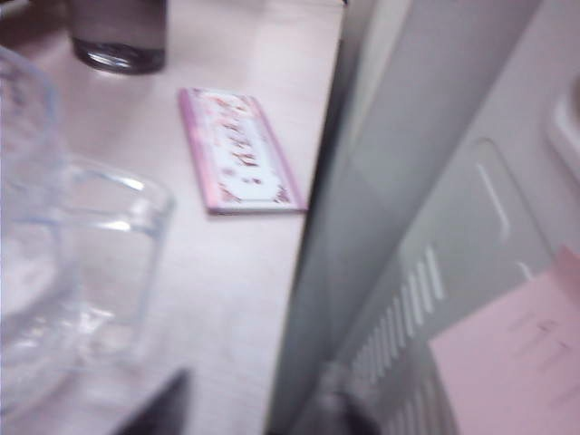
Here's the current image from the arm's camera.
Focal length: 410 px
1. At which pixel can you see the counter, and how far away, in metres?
(227, 273), 0.204 meters
